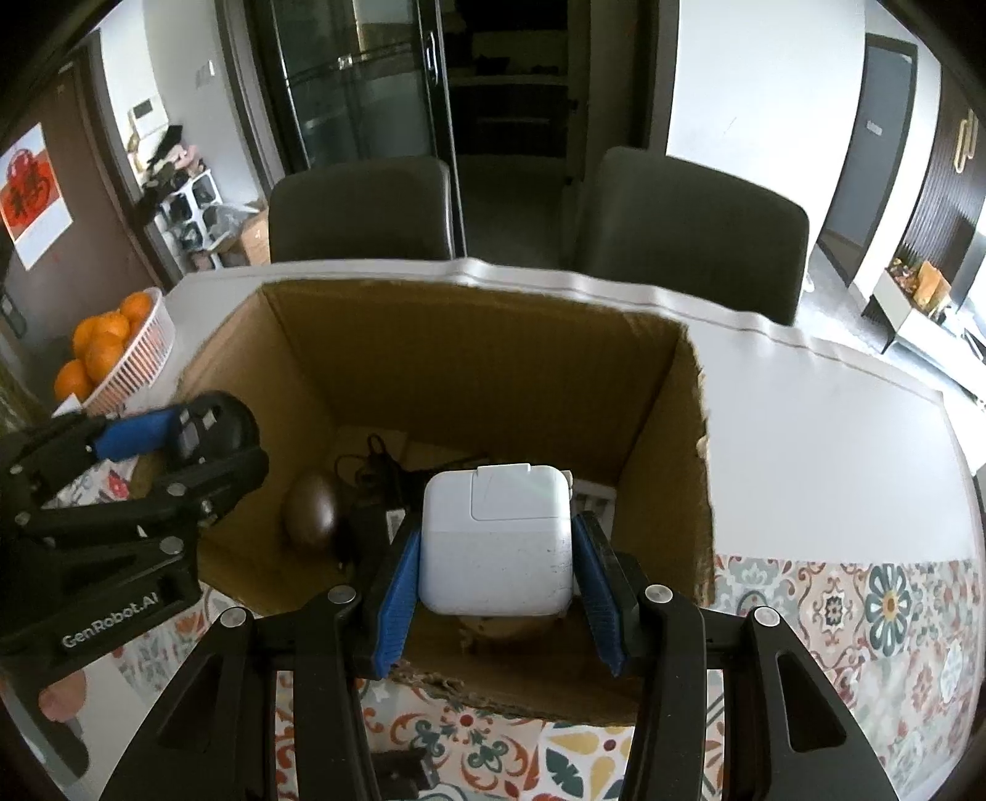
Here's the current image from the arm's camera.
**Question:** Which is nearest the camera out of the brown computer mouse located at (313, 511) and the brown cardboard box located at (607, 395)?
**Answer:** the brown cardboard box

